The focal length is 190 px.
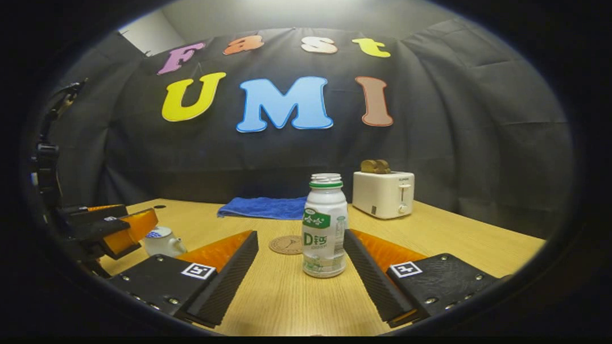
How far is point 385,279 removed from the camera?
0.238 ft

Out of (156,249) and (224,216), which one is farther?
(224,216)

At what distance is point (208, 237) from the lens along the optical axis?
338 mm

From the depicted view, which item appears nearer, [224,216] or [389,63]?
[224,216]

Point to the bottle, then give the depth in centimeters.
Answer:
[325,227], 20.3 centimeters

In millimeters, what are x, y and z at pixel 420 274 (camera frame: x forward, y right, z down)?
(66, 58, 56)

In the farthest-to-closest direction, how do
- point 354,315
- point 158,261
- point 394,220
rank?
point 394,220
point 354,315
point 158,261

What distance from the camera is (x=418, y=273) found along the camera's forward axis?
67 millimetres

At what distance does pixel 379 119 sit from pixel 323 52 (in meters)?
0.434

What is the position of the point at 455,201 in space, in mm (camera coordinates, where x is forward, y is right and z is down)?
(695, 744, 151)

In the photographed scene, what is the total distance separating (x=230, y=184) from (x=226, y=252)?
61.6 centimetres

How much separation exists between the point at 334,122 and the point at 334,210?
21.58 inches

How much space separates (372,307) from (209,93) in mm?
911

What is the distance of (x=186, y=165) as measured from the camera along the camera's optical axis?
667mm

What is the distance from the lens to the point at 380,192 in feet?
1.468

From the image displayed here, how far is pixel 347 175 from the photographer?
67.8cm

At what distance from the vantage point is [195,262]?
0.273 feet

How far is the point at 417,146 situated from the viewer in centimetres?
69.0
